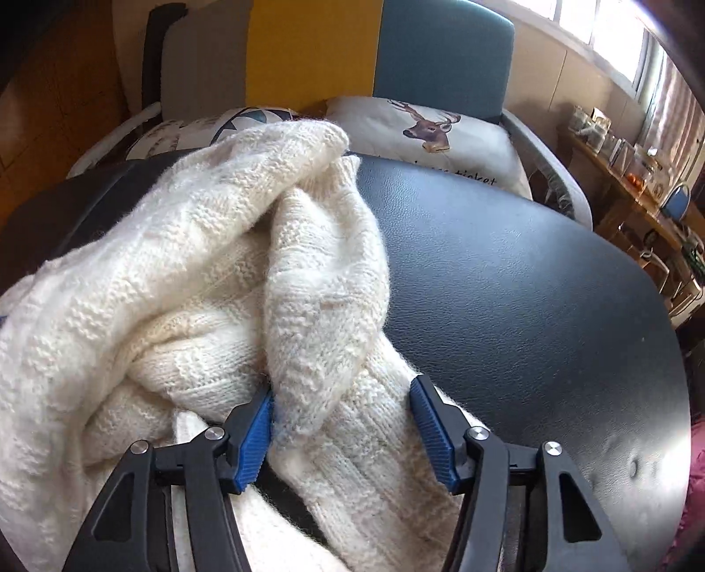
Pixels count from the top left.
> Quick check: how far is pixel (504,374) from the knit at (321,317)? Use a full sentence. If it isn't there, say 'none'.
The knit at (321,317) lies at a distance from pixel (504,374) of about 116 mm.
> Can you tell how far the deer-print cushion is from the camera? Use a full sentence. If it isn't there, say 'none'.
The image puts the deer-print cushion at a depth of 477 mm.
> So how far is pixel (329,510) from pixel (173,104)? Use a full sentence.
A straight line from pixel (329,510) to pixel (173,104) would be 1098 mm long.
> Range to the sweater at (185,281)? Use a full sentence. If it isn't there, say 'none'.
The distance between the lens and the sweater at (185,281) is 113 mm.
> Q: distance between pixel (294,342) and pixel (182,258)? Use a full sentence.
A straight line from pixel (294,342) to pixel (182,258) would be 65 mm long.
